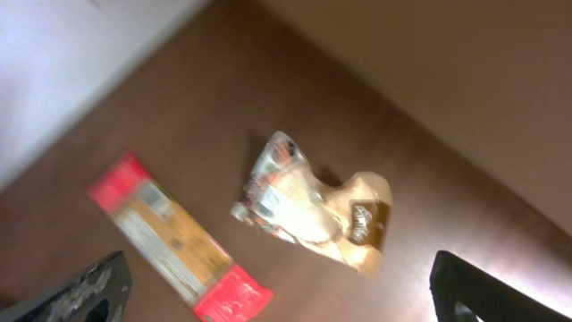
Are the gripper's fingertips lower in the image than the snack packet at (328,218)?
Yes.
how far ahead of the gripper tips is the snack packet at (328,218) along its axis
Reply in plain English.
276mm forward.
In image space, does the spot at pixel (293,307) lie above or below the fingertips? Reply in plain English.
In the picture, the spot at pixel (293,307) is below the fingertips.
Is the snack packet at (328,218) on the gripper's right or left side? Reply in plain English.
Confirmed: right.
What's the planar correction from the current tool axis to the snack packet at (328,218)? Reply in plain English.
Shift 63mm right and 180mm down.
